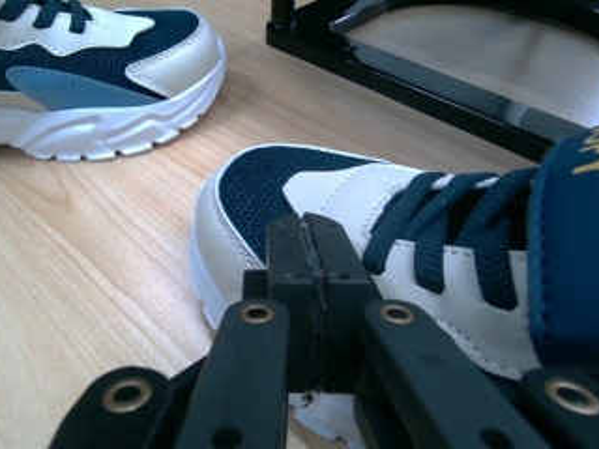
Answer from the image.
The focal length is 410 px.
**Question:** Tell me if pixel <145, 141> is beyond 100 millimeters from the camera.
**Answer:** yes

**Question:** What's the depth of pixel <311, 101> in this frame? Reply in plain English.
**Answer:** The distance from the camera to pixel <311, 101> is 25.0 centimeters.

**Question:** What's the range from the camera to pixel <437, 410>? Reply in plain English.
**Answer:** The depth of pixel <437, 410> is 5.1 centimeters.

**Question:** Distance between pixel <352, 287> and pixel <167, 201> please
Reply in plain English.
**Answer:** Between pixel <352, 287> and pixel <167, 201>, the distance is 13.4 centimeters.

